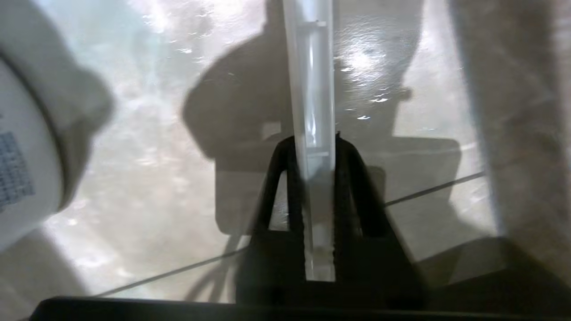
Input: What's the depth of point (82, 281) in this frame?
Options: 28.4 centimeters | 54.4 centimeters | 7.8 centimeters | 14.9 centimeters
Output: 14.9 centimeters
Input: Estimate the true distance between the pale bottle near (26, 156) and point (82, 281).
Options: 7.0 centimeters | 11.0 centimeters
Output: 7.0 centimeters
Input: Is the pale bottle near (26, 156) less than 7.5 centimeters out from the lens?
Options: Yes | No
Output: No
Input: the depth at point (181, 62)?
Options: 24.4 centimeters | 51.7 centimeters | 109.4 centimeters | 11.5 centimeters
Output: 11.5 centimeters
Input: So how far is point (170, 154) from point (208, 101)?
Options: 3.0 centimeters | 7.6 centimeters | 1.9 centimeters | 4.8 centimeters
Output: 3.0 centimeters
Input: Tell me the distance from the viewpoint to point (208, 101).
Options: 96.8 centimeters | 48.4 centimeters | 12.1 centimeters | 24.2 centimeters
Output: 12.1 centimeters
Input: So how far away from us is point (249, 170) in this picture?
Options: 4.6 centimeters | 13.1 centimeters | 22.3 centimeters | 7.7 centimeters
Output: 13.1 centimeters
